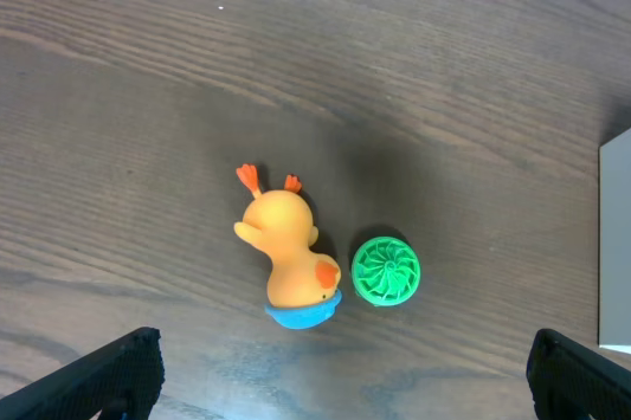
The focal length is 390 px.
Swiping the orange rubber duck toward the gripper: right or left, from the camera's view? Right.
With a barrier placed midway between the green ball and the orange rubber duck, which side of it in the image, left or right, would the arm reach to grab the green ball? Right.
